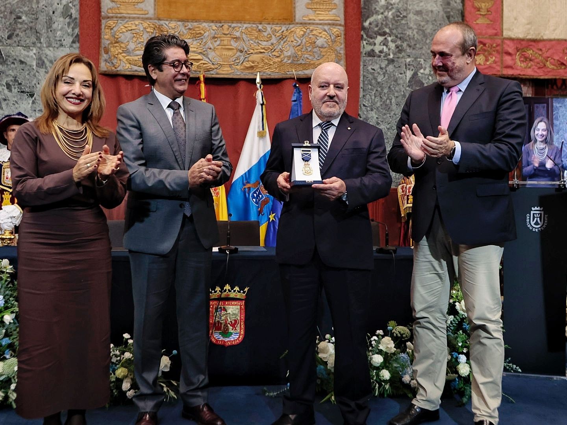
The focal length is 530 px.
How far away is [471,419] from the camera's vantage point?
2.88 meters

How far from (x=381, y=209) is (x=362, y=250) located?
388cm

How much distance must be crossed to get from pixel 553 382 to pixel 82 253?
120 inches

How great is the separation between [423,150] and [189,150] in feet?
3.85

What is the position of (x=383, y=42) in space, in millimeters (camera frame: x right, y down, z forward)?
(1208, -2050, 6446)

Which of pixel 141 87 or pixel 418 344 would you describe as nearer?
pixel 418 344

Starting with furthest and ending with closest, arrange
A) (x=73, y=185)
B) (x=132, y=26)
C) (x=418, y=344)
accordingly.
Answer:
(x=132, y=26)
(x=418, y=344)
(x=73, y=185)

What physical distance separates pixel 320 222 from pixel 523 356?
78.8 inches

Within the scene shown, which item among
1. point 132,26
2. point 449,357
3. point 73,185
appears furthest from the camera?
point 132,26

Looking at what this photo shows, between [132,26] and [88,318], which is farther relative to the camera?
[132,26]

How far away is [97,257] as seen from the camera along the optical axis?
2.46 m

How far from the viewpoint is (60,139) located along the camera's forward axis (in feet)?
7.94

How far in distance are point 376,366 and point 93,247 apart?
5.98 ft

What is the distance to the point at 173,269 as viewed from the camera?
107 inches

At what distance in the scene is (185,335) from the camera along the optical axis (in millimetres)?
2744

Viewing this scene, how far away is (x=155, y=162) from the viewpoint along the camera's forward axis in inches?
107

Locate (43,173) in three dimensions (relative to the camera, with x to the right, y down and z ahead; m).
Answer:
(-1.08, -0.17, 2.38)

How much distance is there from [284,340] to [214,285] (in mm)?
569

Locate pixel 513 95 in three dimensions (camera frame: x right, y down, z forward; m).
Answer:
(1.11, -0.57, 2.59)

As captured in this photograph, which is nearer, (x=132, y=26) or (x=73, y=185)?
(x=73, y=185)

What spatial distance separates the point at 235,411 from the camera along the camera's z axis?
2978mm

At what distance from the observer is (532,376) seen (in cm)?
361

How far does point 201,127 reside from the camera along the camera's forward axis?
110 inches
